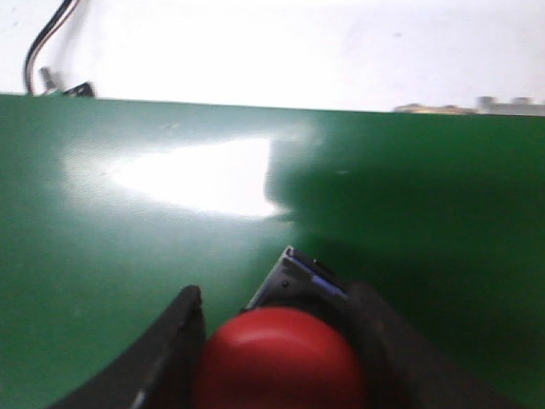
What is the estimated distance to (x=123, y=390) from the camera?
72mm

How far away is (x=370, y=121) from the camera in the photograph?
198 millimetres

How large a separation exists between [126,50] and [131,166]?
0.343 feet

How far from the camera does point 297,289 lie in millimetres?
119

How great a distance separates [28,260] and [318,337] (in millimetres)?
172

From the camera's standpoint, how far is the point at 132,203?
0.687ft

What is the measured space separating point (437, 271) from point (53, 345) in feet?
0.566

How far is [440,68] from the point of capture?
0.264 m

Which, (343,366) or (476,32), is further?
(476,32)

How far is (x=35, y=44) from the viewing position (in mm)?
274

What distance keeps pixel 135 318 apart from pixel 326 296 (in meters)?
0.124

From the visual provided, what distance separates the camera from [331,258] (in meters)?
0.202

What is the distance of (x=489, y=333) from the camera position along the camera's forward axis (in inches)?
7.71

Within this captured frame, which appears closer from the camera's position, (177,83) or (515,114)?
(515,114)

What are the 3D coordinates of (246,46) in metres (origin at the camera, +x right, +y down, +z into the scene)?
(-0.015, -0.093, 0.273)

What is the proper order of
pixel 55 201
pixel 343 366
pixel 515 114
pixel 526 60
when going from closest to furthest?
pixel 343 366
pixel 515 114
pixel 55 201
pixel 526 60

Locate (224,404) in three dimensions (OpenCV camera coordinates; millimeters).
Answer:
(-9, 38, 90)

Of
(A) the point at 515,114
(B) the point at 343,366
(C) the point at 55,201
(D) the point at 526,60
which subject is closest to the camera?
(B) the point at 343,366

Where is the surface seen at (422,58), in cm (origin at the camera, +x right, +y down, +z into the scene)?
(8.6, -8.3, 26.5)

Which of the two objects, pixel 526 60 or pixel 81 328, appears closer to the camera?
pixel 81 328

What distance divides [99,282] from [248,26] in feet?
0.543

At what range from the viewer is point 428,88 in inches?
10.39

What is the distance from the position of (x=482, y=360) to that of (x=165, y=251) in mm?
143
